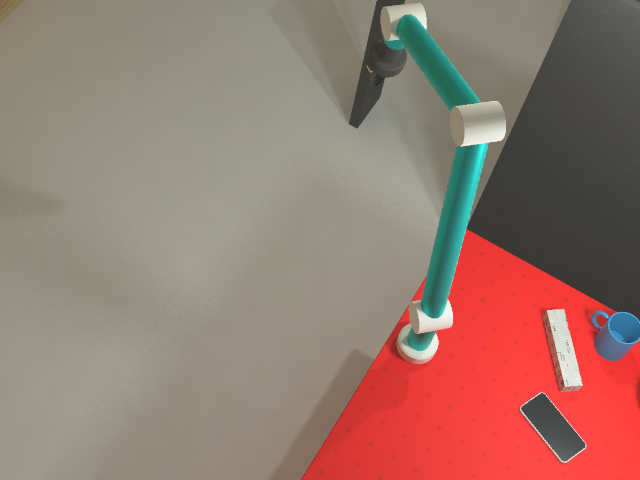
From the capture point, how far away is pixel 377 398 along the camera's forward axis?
238.2 centimetres

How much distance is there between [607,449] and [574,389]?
0.153 m

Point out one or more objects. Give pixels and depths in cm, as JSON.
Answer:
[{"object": "phone", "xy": [552, 427], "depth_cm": 238.5}, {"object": "mug", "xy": [616, 335], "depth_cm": 252.4}]

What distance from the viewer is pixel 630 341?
2490 millimetres

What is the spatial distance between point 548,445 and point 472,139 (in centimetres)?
86.9

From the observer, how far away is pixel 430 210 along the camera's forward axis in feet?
11.266

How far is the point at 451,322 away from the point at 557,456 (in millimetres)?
400

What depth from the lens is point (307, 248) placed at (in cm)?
331.4

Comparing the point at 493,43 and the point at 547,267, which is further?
the point at 493,43

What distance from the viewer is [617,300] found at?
3.100 metres

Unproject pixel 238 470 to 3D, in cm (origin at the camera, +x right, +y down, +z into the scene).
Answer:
(-23.0, 65.0, 293.9)

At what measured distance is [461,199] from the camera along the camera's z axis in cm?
197.4

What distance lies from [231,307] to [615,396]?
122.3 cm

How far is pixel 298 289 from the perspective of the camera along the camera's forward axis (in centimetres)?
323.9

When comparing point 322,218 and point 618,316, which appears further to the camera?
point 322,218

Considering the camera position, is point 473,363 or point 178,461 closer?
point 473,363

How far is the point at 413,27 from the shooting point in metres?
2.106

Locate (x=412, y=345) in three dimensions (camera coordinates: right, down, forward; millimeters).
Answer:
(213, 243, 2404)
